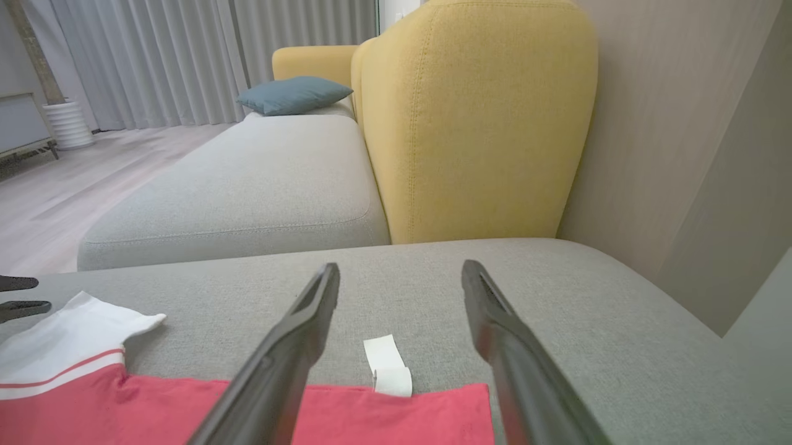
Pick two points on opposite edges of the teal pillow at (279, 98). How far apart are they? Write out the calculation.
Real span ≈ 52.2 cm
Edge pixels: (243, 105), (345, 86)
Apparent span = √((345 − 243)² + (105 − 86)²) = 104 px
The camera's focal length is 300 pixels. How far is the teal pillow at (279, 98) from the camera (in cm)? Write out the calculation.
Depth = focal length × real span / apparent span = 300 × 52.2 / 104 = 150.6 cm
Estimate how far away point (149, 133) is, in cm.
288.1
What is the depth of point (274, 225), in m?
0.532
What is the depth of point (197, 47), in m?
2.894
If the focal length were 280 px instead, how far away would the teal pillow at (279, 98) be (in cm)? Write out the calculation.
Depth = focal length × real span / apparent span = 280 × 52.2 / 104 = 140.5 cm
